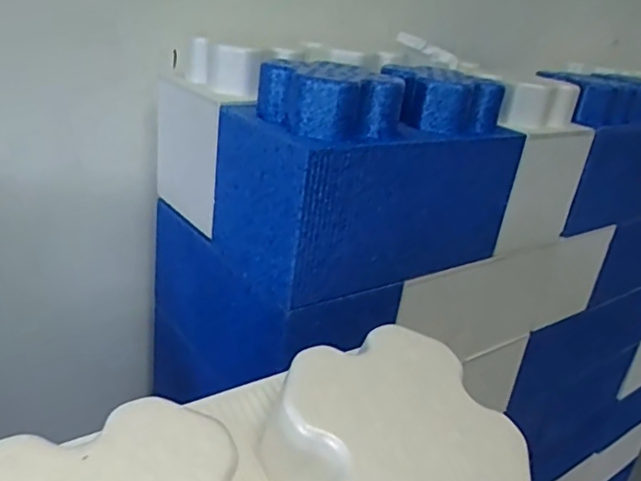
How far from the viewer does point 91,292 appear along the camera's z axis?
0.801 m

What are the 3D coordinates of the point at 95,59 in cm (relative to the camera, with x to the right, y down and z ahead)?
(-26.5, -21.4, 67.7)

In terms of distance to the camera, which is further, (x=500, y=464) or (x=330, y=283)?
(x=330, y=283)

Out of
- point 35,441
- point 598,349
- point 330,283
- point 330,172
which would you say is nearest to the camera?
point 35,441

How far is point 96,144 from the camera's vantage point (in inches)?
28.35

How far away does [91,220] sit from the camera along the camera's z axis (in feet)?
2.500

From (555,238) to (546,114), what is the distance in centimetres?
20.4

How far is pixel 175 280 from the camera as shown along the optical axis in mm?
708

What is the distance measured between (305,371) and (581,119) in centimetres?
59.3

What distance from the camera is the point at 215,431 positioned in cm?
25.6

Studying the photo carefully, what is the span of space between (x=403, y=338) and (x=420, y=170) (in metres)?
0.245

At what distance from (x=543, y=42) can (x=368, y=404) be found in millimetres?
1162

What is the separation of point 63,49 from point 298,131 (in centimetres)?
35.9

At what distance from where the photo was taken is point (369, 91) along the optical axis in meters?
0.497

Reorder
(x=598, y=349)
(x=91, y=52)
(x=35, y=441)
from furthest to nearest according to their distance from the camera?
(x=598, y=349)
(x=91, y=52)
(x=35, y=441)

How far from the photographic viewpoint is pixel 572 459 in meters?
1.336

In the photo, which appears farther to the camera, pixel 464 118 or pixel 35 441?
pixel 464 118

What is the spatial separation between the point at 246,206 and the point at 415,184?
16.2 cm

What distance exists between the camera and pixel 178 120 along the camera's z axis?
62.3cm

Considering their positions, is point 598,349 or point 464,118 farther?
point 598,349

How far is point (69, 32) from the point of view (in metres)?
0.664

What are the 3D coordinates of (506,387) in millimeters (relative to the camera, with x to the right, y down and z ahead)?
(279, 221, 864)

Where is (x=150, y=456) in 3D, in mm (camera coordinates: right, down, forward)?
(-70, 89, 236)
